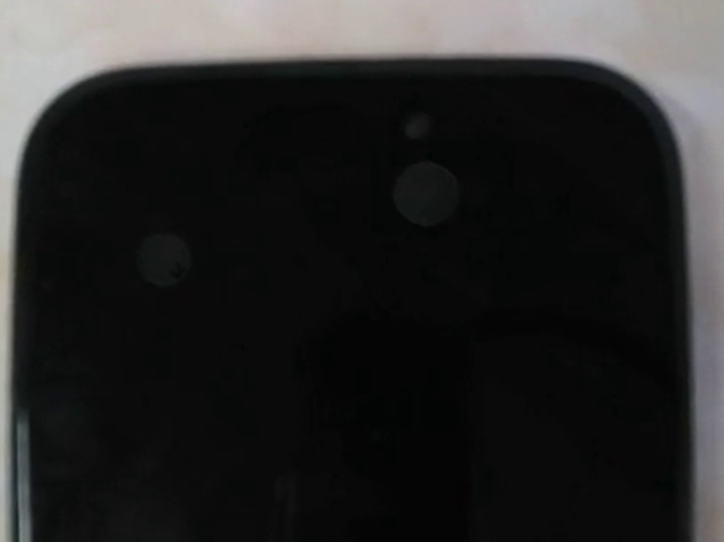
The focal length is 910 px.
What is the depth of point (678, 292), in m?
0.095
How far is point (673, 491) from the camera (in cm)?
9.3
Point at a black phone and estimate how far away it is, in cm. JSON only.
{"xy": [354, 443], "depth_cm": 9.3}
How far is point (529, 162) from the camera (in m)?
0.095
